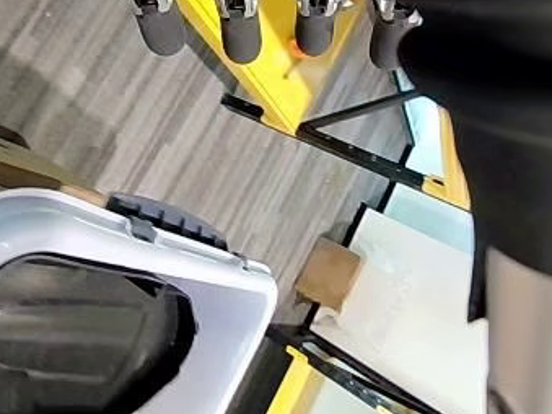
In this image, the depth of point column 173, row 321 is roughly 49 cm.
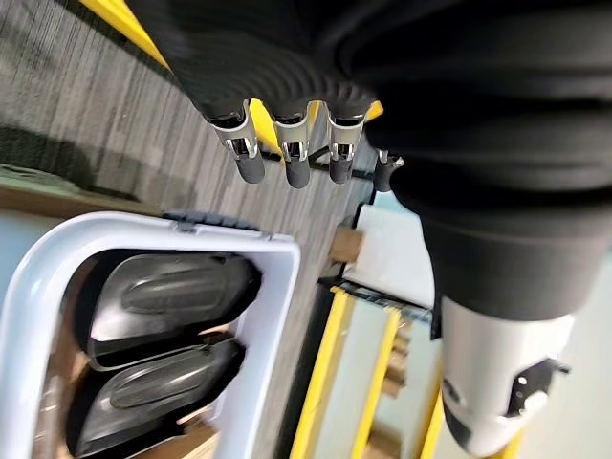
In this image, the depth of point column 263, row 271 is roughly 52 cm.
